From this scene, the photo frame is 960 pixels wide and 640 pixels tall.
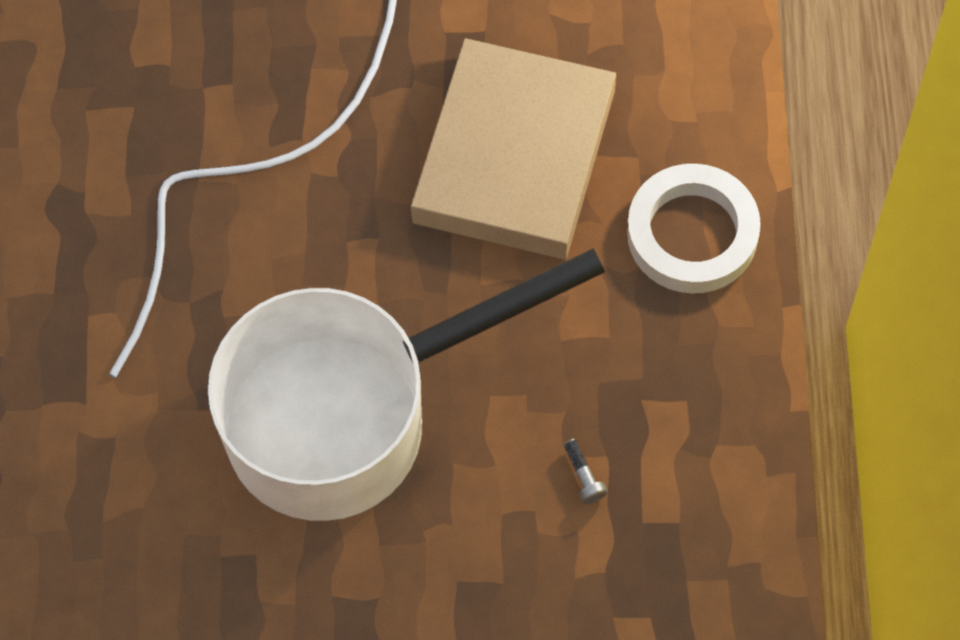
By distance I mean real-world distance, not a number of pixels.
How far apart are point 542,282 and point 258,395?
10.58 inches

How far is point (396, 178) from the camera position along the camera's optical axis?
2065 mm

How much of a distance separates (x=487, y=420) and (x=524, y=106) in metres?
0.28

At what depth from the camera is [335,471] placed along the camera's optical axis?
1951 mm

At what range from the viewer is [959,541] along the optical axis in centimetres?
229.2

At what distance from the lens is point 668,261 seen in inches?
78.78

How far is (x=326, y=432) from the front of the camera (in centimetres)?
196.5

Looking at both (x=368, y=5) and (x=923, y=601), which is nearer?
(x=368, y=5)

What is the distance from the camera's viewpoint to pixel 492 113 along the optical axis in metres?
2.05

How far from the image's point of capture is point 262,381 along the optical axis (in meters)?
1.99

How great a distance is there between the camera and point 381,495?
1.93 m

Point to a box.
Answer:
(514, 148)

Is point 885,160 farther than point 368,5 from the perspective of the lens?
Yes

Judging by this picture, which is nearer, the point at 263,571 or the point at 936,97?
the point at 263,571

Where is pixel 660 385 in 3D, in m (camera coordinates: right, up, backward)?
(0.152, -0.055, -1.981)

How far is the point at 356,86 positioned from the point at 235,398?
0.32 meters

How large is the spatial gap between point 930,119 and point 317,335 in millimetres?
753

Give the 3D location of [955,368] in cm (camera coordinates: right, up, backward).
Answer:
(46.4, -4.7, -229.3)
